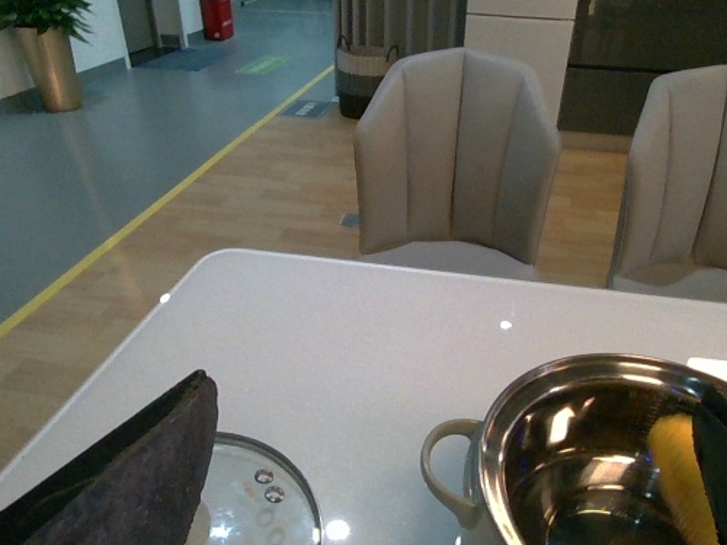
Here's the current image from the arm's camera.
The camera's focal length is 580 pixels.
1. Camera distance of the spot at pixel <423, 74>?
1361mm
2. Camera distance of the lid at <249, 513>?
495mm
3. Camera distance of the pot at <561, 477>?
436mm
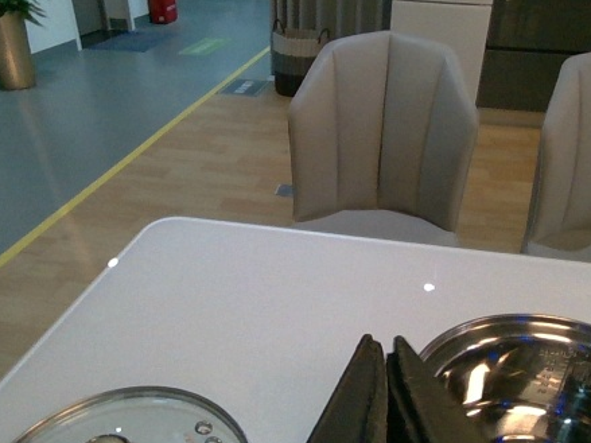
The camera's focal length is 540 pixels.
4. Camera distance of the spot at pixel <218, 241>?
840mm
5. Camera distance of the spot at pixel <399, 85>?
1392mm
6. Camera distance of the spot at pixel <96, 383>?
586mm
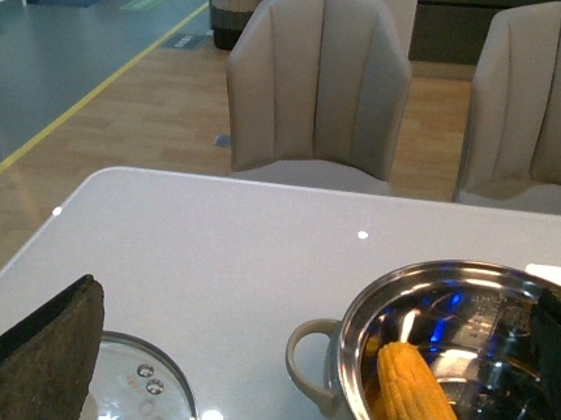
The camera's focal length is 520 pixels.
7. Camera distance of the pot at <491, 397>?
462mm
8. Camera distance of the spot at pixel <43, 395>?
78mm
9. Camera distance of the spot at pixel <424, 217>?
788mm
